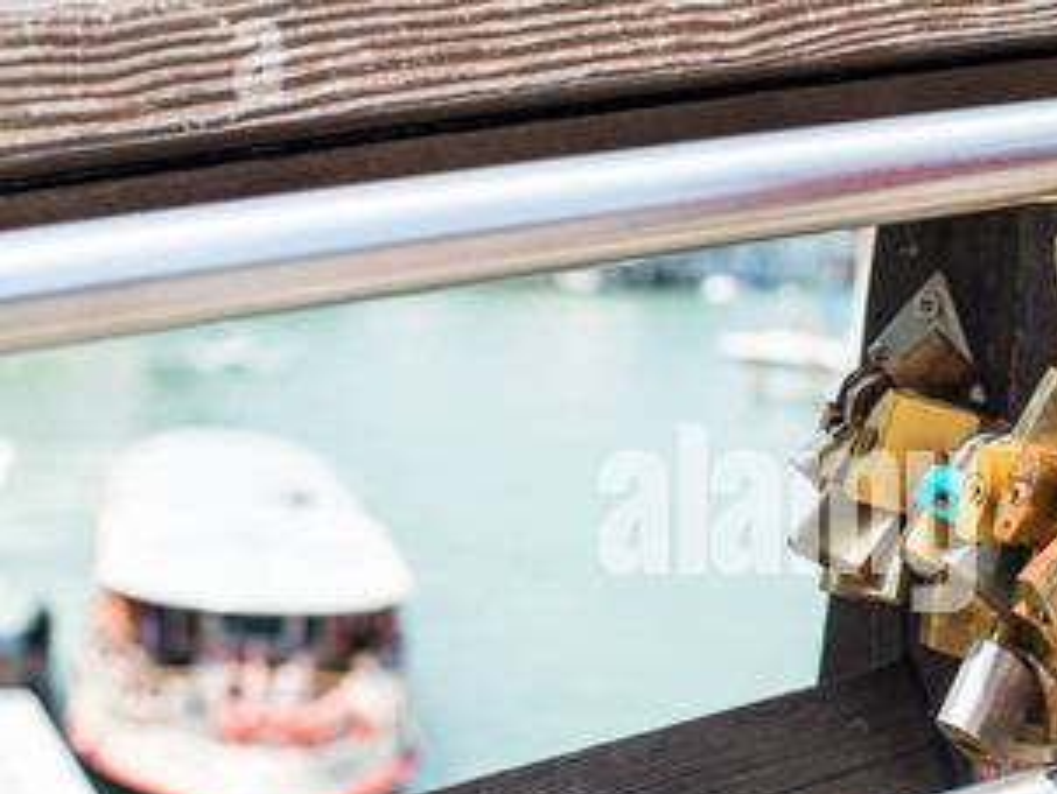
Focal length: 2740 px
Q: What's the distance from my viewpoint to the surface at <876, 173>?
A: about 68.5cm
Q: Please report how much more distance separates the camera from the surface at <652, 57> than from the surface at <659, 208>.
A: about 11.0cm
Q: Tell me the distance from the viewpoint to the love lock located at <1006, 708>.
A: about 81.5cm
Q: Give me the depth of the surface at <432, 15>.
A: about 75.6cm
